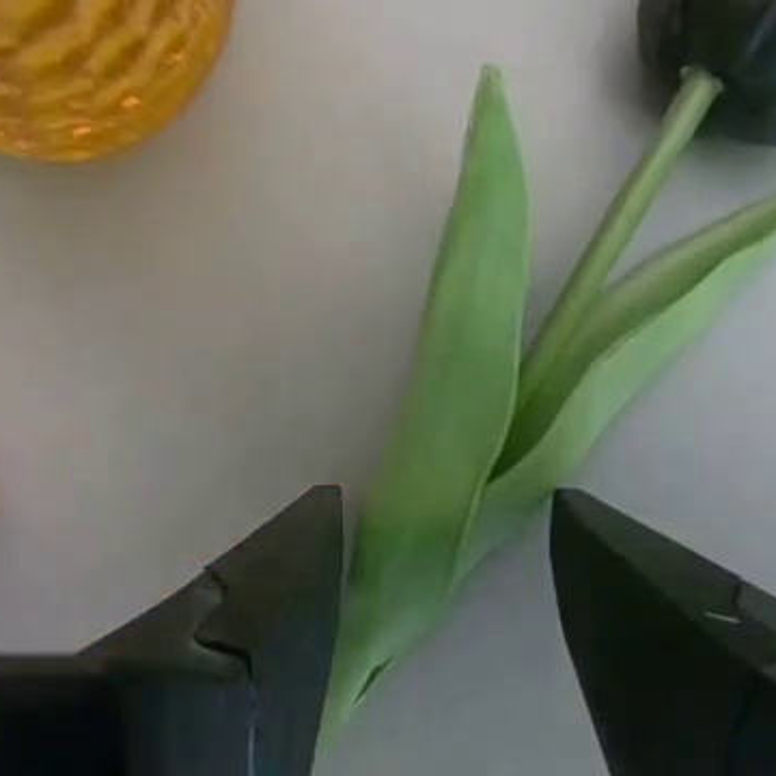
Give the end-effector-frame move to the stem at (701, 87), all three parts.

From the current fingertip position, the stem at (701, 87) is reached by moving 0.029 metres to the right, 0.061 metres up and 0.000 metres back.

